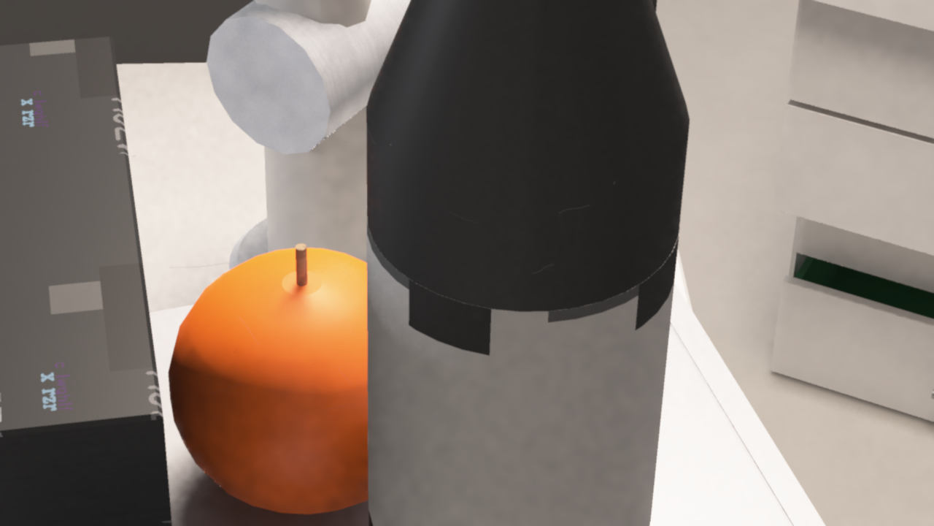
Who is nearer to the camera, pixel 770,513 or pixel 533,488?
Pixel 533,488
Who is nearer to the camera, pixel 848,123 or pixel 647,375?
Pixel 647,375
Who is nearer to the camera, pixel 722,349 or pixel 266,120?
Pixel 266,120
What is the depth value of pixel 268,154?
103.6 centimetres
